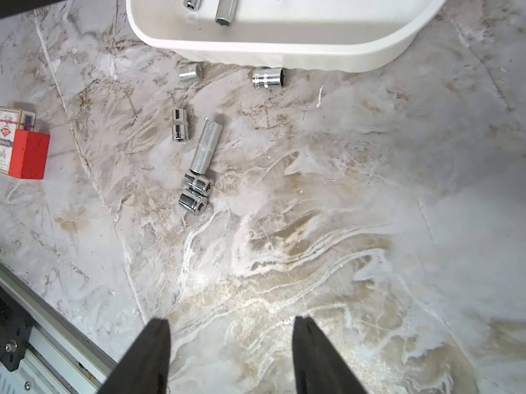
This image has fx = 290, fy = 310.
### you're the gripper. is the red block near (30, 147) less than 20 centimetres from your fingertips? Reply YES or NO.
NO

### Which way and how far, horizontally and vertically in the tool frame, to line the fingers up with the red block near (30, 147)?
26.7 centimetres left, 5.8 centimetres down

